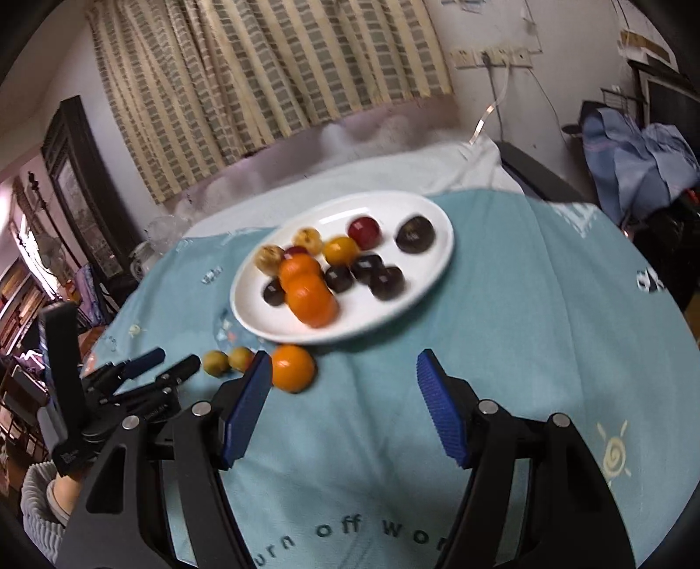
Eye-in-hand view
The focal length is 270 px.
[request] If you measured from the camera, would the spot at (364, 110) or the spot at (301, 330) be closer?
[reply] spot at (301, 330)
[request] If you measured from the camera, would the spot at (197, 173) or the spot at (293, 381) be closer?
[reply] spot at (293, 381)
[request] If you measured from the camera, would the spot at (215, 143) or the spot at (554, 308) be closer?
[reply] spot at (554, 308)
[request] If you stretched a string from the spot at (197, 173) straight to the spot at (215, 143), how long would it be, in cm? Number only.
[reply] 25.3
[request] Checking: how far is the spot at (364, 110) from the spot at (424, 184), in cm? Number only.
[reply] 64.3
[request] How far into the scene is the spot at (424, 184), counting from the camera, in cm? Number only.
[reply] 39.8
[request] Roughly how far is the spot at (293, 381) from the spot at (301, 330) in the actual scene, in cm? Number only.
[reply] 6.3
